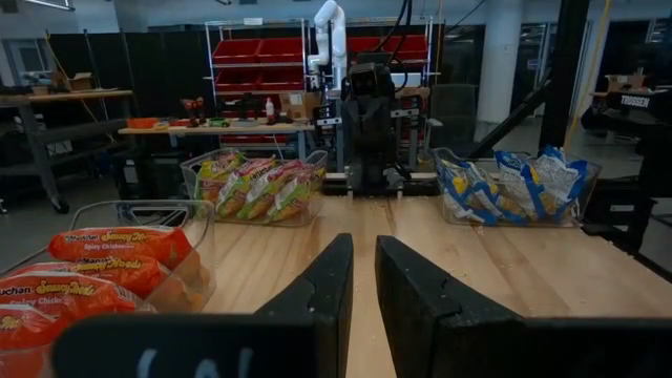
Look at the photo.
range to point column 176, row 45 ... 4.3 meters.
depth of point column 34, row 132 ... 3.1 meters.
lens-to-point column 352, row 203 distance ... 0.7 meters.
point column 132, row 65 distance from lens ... 4.2 meters.
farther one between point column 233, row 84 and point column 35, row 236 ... Point column 233, row 84.
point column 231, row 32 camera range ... 4.5 meters.
